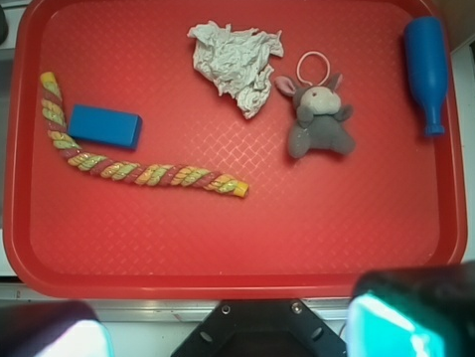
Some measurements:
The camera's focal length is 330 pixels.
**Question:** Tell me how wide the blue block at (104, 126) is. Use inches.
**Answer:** 1.2in.

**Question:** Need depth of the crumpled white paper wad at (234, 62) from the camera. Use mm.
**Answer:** 272mm.

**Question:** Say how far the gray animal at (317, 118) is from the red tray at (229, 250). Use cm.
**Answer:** 13.2cm.

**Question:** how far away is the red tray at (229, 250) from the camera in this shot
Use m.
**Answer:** 0.284m.

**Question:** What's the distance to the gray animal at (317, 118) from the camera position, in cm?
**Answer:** 26.7cm.

